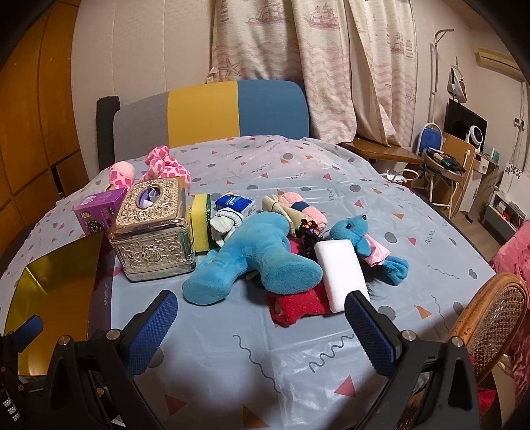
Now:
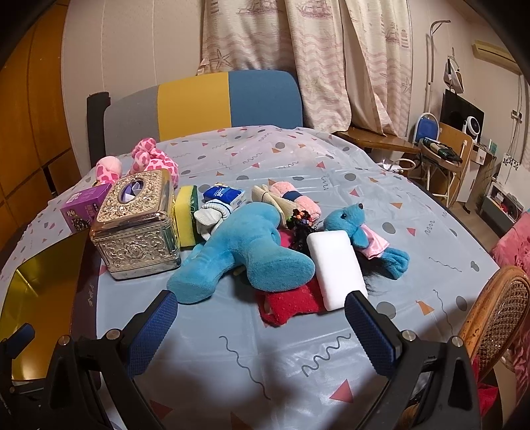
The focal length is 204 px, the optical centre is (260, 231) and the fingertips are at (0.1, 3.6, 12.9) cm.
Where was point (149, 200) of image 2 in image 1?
[167, 207]
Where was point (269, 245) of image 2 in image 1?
[281, 252]
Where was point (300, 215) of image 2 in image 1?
[308, 225]
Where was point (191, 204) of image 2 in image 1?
[207, 212]
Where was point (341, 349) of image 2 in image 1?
[345, 347]
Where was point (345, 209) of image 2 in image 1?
[350, 220]
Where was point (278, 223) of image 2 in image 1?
[287, 232]
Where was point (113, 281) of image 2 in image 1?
[128, 282]
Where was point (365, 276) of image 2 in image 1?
[368, 282]
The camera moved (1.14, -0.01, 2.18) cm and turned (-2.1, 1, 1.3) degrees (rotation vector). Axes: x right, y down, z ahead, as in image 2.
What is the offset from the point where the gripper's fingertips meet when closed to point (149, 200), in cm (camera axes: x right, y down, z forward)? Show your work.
Same point in image 1: (167, 207)
Lens distortion: too large to triangulate
Depth: about 23.6 cm
Right of the camera: about -14.5 cm
Down from the camera: about -3.9 cm
From the fingertips = (right, down, depth) - fingertips = (-14.5, -3.9, 23.6) - (0.1, 3.6, 12.9) = (-14.6, -7.5, 10.7) cm
If I closed now, would that point be between the fingertips? no
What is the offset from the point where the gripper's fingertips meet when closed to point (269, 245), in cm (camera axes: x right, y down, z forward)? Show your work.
Same point in image 1: (281, 252)
Lens distortion: small
Corrected for the turn = (281, 252) rotated by (2.1, -1, -1.3) degrees = (278, 244)
Disparity in x = 278 - 269 = 9 px, too small to triangulate
Depth: about 21.2 cm
Right of the camera = (x - centre x) * depth / focal length = (269 - 260) * 21.2 / 204 = 0.9 cm
Down from the camera = (y - centre y) * depth / focal length = (245 - 231) * 21.2 / 204 = 1.5 cm
From the fingertips = (right, down, depth) - fingertips = (0.9, 1.5, 21.2) - (0.1, 3.6, 12.9) = (0.8, -2.1, 8.3) cm
If I closed now, would that point be between the fingertips? no
